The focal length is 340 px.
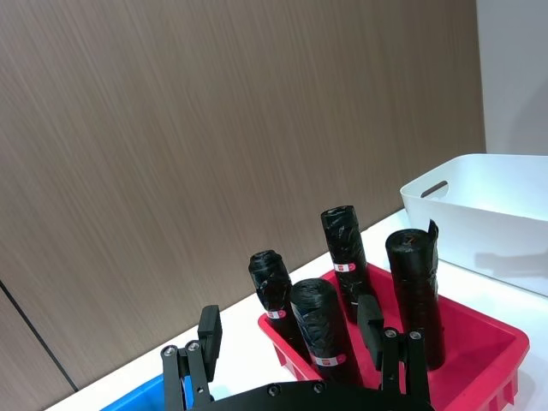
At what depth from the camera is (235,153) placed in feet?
1.849

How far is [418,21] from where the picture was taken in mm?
677

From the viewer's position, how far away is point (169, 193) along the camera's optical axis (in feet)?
1.731

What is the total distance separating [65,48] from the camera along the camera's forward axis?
1.424 ft

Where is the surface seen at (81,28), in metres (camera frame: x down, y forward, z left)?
(-0.225, 0.438, 0.254)

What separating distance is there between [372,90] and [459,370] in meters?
0.500

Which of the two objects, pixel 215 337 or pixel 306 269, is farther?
pixel 306 269

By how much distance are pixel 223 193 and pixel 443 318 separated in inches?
14.40

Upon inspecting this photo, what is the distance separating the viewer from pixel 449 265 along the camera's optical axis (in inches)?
20.91

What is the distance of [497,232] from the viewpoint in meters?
0.428

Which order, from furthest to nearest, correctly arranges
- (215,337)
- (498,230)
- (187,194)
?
(187,194)
(498,230)
(215,337)

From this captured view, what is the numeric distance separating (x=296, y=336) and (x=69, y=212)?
13.92 inches

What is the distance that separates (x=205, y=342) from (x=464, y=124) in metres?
0.833

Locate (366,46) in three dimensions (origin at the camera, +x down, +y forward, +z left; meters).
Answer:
(-0.292, 0.635, -0.173)

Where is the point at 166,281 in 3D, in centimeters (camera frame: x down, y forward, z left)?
(13.2, 55.0, 17.8)

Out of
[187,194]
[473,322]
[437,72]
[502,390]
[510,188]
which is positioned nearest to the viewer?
[502,390]

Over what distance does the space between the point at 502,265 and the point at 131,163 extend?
1.762 feet

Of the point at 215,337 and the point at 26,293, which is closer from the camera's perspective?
the point at 215,337

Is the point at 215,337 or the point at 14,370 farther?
the point at 14,370

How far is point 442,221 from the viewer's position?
502 millimetres

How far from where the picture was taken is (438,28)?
70.3cm

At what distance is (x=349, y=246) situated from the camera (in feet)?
1.438

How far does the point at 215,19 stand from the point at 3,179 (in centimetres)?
36.7
